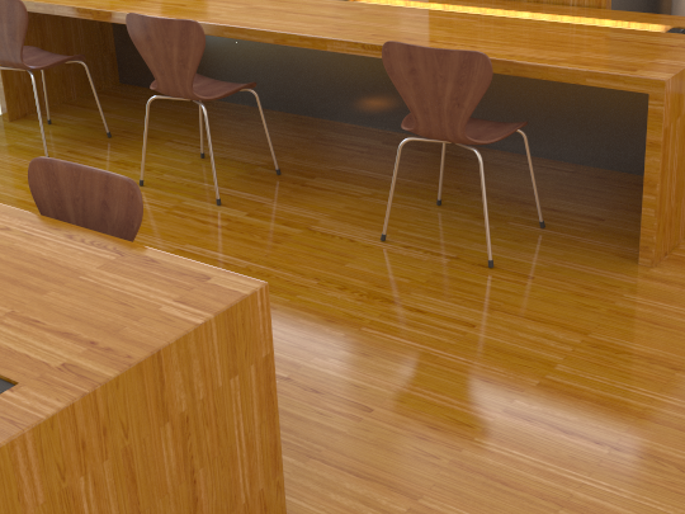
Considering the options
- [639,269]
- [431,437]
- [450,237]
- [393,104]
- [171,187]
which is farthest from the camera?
[393,104]

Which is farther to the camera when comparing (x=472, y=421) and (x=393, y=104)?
(x=393, y=104)

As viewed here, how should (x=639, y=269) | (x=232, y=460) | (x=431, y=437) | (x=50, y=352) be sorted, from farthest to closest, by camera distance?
(x=639, y=269) → (x=431, y=437) → (x=232, y=460) → (x=50, y=352)

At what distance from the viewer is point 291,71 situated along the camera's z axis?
5.07 meters

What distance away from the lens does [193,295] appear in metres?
2.17

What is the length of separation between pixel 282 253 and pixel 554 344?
3.40ft

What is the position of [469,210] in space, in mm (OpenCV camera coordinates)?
(453, -168, 4033)

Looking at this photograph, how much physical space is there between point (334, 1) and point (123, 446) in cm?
289

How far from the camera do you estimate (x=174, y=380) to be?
6.66ft

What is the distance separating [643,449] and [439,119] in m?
1.29

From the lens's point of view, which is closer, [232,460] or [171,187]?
[232,460]

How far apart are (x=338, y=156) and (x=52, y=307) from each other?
2.57 meters

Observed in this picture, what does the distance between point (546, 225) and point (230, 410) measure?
1965 mm

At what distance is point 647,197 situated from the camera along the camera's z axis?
3.47 meters

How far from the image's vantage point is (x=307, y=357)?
314 centimetres

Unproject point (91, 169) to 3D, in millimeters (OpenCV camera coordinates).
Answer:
(-582, -203, 2581)

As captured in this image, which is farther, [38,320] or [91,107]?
[91,107]

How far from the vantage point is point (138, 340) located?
201 cm

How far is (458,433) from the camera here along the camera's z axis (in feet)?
9.10

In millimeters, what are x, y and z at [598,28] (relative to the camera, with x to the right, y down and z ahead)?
(873, -782, 3874)

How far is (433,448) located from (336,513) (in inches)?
13.0

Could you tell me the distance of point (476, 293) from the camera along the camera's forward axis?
3.44 meters

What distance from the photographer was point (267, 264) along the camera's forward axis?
3.69 m
